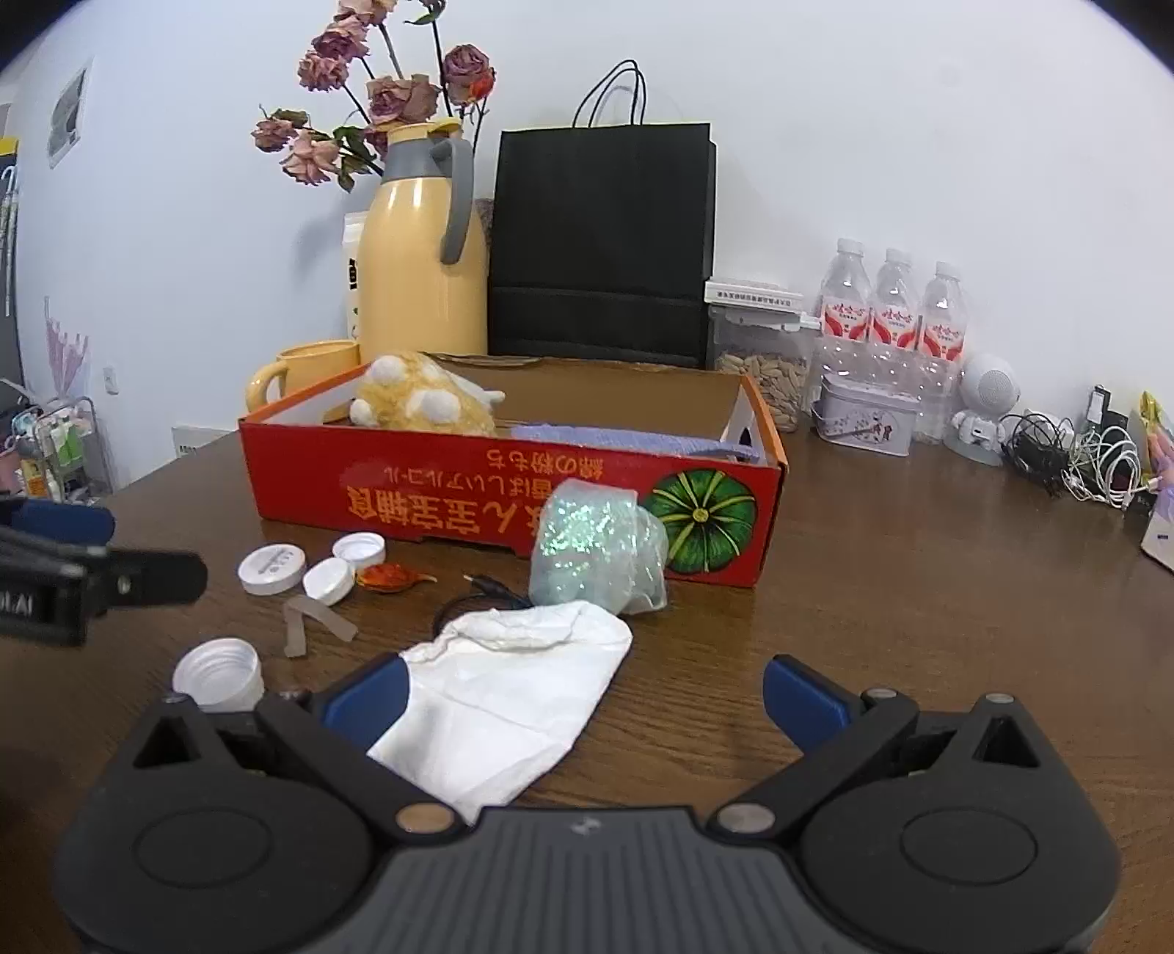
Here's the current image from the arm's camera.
Sorting the image centre and the yellow mug by x ascending, which comes first, the object or the centre?
the object
Would you need to add to the yellow mug's x-coordinate to reach the centre's x?
yes
